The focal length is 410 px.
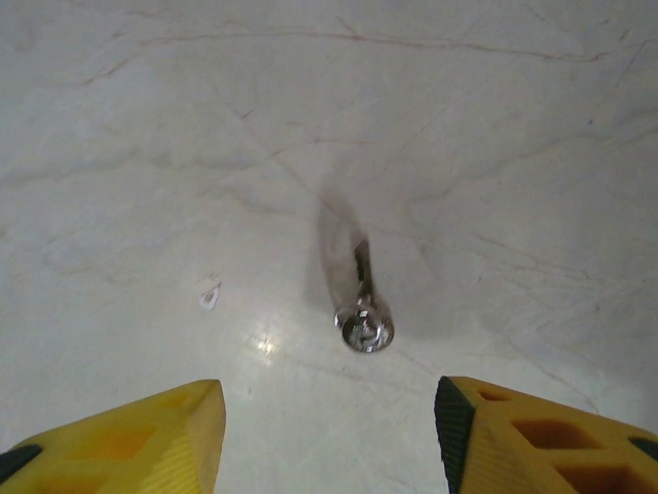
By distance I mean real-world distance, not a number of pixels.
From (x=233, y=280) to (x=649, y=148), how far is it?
0.393 ft

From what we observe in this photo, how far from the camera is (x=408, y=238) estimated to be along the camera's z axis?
11.6 centimetres

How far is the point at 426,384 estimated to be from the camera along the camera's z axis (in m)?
0.12

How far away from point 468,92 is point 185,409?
100 millimetres

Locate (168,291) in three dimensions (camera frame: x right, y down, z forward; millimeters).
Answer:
(-54, 15, 139)

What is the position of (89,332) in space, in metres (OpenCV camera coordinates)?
(-0.088, 0.032, 0.151)

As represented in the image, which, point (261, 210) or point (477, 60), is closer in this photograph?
point (477, 60)

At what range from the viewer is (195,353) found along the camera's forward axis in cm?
14.1

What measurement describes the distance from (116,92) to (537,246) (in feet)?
0.45

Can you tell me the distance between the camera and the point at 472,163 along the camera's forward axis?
0.11 metres

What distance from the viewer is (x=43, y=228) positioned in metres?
0.15

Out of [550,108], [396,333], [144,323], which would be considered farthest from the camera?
[144,323]

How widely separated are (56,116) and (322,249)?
10.3 centimetres

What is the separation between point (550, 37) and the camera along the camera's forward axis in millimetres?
99

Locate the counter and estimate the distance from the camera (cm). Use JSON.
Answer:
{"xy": [153, 154], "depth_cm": 13.1}

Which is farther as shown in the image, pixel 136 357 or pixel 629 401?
pixel 136 357

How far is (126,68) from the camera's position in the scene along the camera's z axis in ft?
0.42

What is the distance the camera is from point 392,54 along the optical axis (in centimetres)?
10.8
